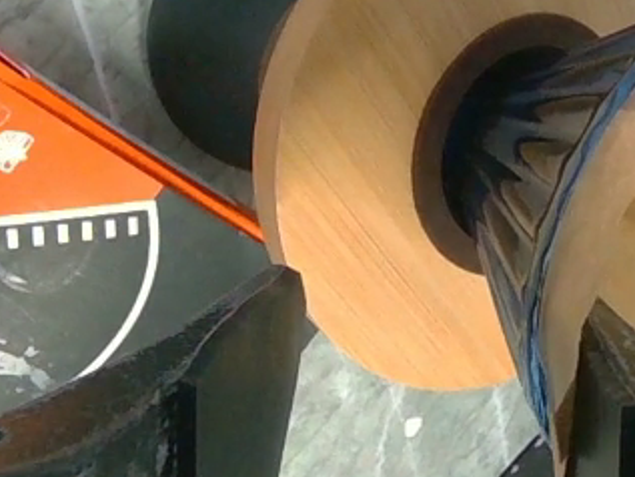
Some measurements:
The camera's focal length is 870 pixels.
### distance from camera to point <567, 453>? Answer in cm.
Approx. 11.3 centimeters.

### Is point <429, 133> at a shallower depth than point <353, 403>? Reply YES or NO.
YES.

### Would point <337, 173> be farther from the viewpoint than point <255, 77>? Reply YES or NO.
NO.

### Which has the lower depth value, point <305, 225> or point <443, 335>?
Point <305, 225>.

### Give the 3D distance separating point <255, 77> and point <353, 403>. Answer in cm.
Approx. 17.8 centimeters.

### Judging from the image, how far is point <567, 453> from point <443, 335>? Answer in cm.
Approx. 8.5 centimeters.

